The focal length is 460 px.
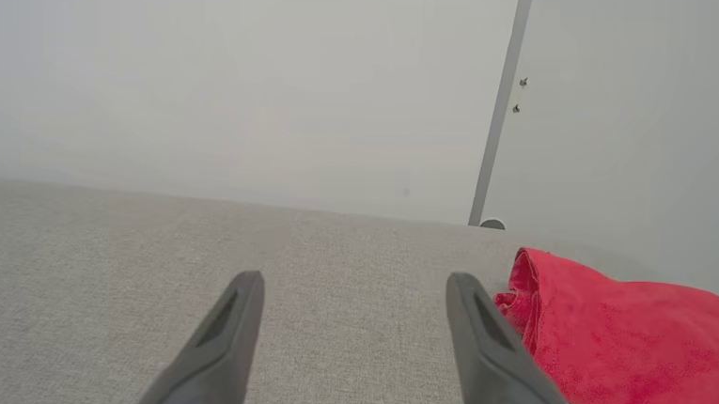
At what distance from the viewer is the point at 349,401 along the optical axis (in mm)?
258

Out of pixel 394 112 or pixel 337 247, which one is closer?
pixel 337 247

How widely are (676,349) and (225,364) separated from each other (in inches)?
11.74

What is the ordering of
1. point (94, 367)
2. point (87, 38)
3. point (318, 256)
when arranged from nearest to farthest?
point (94, 367) → point (318, 256) → point (87, 38)

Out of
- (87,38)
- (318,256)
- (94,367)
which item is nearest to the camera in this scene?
(94,367)

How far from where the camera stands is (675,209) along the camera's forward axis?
74.9 centimetres

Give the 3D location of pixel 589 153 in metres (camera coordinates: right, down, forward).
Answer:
(0.355, -0.075, 0.725)

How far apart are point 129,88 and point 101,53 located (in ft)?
0.18

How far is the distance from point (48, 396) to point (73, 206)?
232mm

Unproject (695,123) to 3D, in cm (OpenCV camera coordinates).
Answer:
(49.9, -11.7, 69.4)

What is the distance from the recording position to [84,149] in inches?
25.70

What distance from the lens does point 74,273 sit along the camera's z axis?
1.070 ft

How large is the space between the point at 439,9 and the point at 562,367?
47.7 cm

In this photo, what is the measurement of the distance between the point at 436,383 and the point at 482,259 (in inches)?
6.50

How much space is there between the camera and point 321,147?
0.67 metres

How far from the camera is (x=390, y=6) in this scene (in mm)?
595

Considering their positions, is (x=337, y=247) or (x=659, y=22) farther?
(x=659, y=22)

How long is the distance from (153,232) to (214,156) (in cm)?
29.2

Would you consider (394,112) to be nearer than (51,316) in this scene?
No

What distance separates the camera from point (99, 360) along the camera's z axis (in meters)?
0.26

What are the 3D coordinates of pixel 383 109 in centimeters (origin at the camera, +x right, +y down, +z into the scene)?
(3.3, -12.9, 64.7)

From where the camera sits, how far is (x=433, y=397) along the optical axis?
0.880 feet

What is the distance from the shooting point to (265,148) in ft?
2.18
